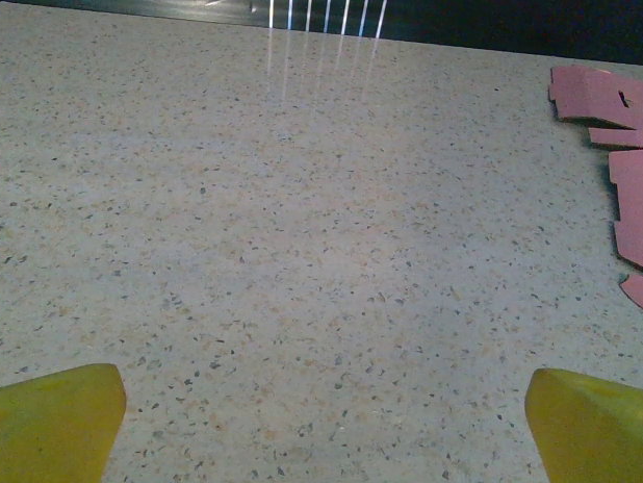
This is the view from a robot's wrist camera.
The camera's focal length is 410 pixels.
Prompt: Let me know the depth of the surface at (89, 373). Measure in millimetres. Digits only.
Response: 83

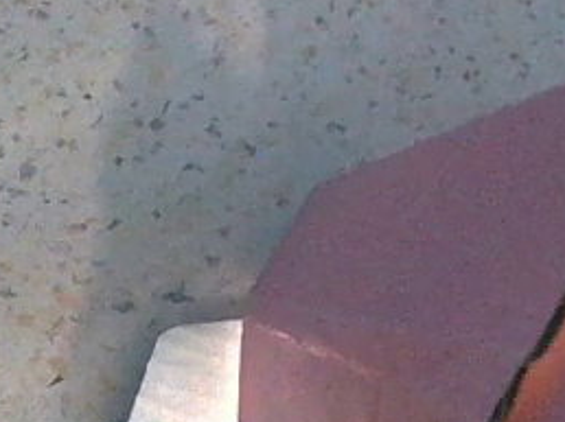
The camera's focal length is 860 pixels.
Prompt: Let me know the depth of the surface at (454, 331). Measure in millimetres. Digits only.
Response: 68

